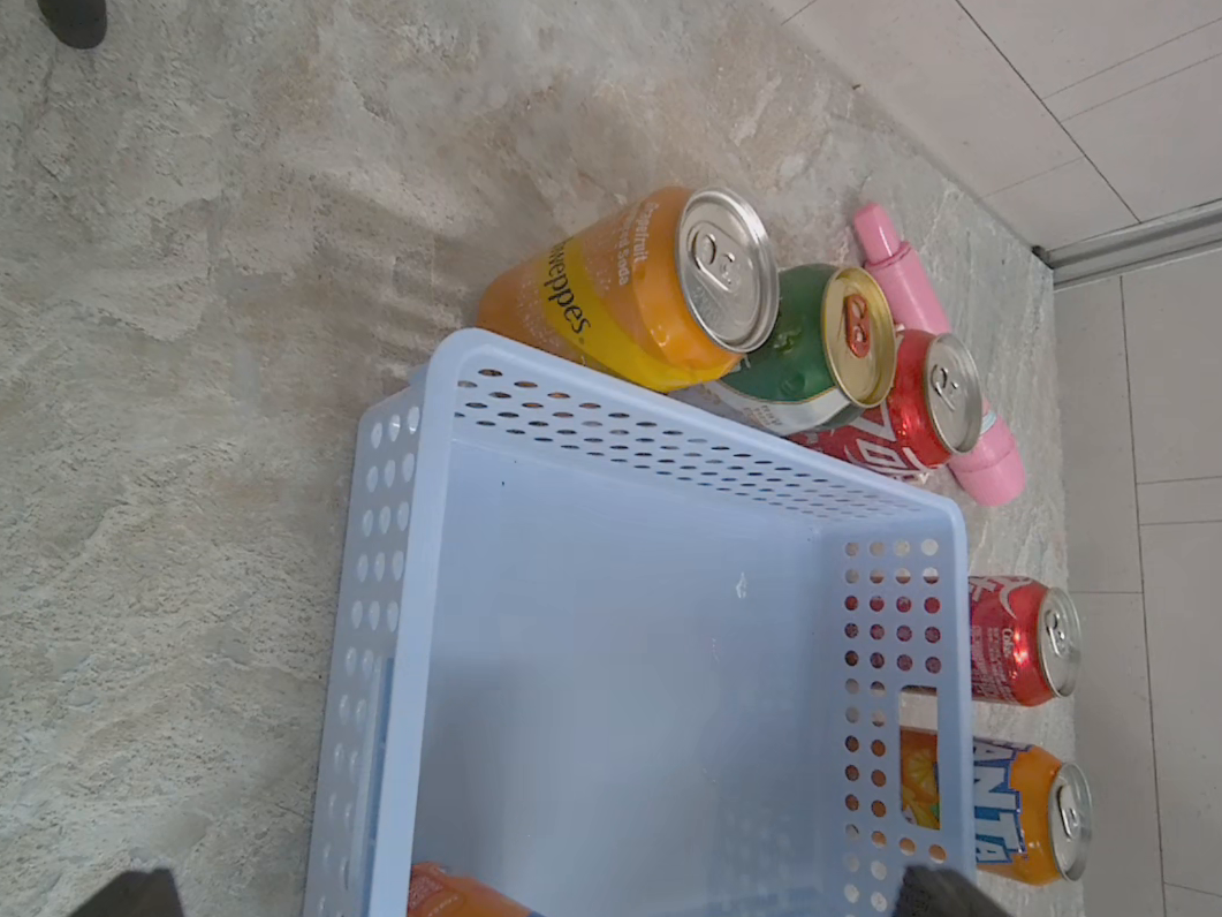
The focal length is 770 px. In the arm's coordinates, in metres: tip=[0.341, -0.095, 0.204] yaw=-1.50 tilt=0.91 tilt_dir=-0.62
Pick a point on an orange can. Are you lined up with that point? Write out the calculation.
Orange can: at (654, 295)
Going straight down, the gripper lands at: (157, 724)
Offset right in the picture ≈ 0.112 m
Offset up in the picture ≈ 0.124 m
Picture right, in the arm's axes = (cos(yaw), sin(yaw)) = (cos(-1.50), sin(-1.50)) = (0.071, -0.997)
Picture up, in the arm's axes = (-sin(yaw), cos(yaw)) = (0.997, 0.071)
Move = offset right × picture right + offset up × picture up = 0.112 × (0.071, -0.997) + 0.124 × (0.997, 0.071) = (0.132, -0.103) m
Target = tip + move = (0.341, -0.095) + (0.132, -0.103) = (0.473, -0.198) m
Length of the move = √(0.132² + (-0.103)²) = 0.167 m
Lined up (within 0.02 m)? 0.167 ≥ 0.02, so no
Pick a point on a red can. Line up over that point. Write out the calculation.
Red can: at (1023, 616)
Going straight down, the gripper lands at: (157, 724)
Offset right in the picture ≈ 0.381 m
Offset up in the picture ≈ 0.028 m
Picture right, in the arm's axes = (cos(yaw), sin(yaw)) = (cos(-1.50), sin(-1.50)) = (0.071, -0.997)
Picture up, in the arm's axes = (-sin(yaw), cos(yaw)) = (0.997, 0.071)
Move = offset right × picture right + offset up × picture up = 0.381 × (0.071, -0.997) + 0.028 × (0.997, 0.071) = (0.055, -0.378) m
Target = tip + move = (0.341, -0.095) + (0.055, -0.378) = (0.396, -0.473) m
Length of the move = √(0.055² + (-0.378)²) = 0.382 m
Lined up to begin with (within 0.02 m)? 0.382 ≥ 0.02, so no
